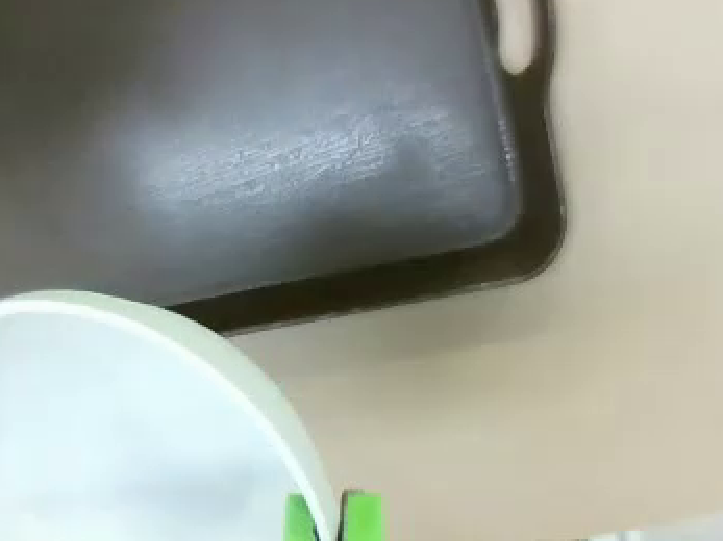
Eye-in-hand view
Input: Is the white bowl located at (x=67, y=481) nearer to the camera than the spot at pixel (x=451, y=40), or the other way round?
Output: The closer one is the white bowl located at (x=67, y=481).
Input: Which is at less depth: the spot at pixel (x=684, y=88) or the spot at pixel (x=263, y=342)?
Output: the spot at pixel (x=684, y=88)
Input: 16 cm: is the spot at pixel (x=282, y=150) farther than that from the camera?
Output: Yes
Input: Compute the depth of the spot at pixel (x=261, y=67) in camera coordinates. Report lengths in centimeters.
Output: Close to 38.8 cm.
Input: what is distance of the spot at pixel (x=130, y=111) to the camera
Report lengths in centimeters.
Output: Somewhere near 40.5 cm.
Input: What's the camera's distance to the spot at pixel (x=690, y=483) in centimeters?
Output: 38.7 cm, roughly.
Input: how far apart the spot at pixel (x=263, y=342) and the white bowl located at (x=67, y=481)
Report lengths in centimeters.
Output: Straight line: 24.3 cm.
